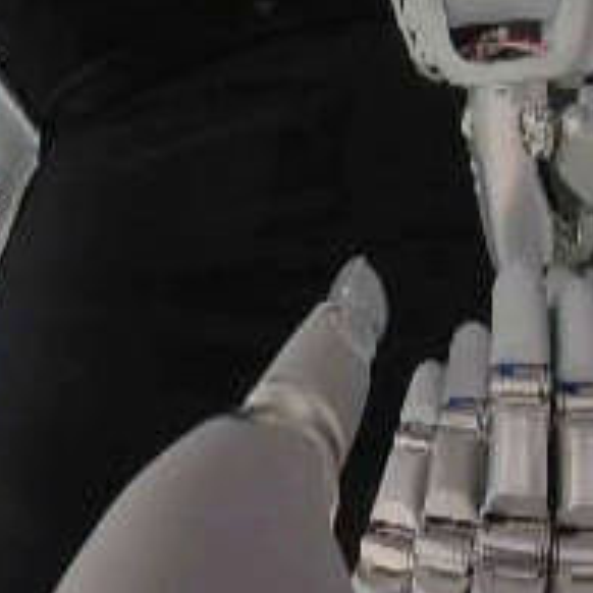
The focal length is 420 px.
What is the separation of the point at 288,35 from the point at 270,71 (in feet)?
0.50

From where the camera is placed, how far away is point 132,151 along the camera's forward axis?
134.6cm

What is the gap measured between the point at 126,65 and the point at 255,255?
99.4cm

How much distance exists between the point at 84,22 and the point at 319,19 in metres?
0.87

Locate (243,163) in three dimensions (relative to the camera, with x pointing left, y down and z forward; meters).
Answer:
(0.138, -0.285, 1.119)

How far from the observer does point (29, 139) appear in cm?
162.3

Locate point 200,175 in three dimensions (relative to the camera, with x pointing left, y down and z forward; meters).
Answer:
(0.259, -0.273, 1.156)

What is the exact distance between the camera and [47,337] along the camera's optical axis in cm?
107.7

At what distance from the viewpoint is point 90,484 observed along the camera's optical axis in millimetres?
815

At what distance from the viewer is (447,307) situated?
2.463 ft

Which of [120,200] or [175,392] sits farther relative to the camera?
[120,200]

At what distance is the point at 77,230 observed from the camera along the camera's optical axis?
1.25 meters

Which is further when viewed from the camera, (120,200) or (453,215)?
(120,200)

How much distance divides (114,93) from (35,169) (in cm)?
43.3

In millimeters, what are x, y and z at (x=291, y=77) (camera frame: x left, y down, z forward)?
(15, -529, 1244)

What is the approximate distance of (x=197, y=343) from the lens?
2.932 ft

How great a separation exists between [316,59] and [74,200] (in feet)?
2.79

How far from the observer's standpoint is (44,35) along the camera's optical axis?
1.47 metres

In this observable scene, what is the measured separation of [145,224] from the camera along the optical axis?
114.2 cm

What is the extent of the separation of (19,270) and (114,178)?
414 mm

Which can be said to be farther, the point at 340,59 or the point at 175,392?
the point at 340,59
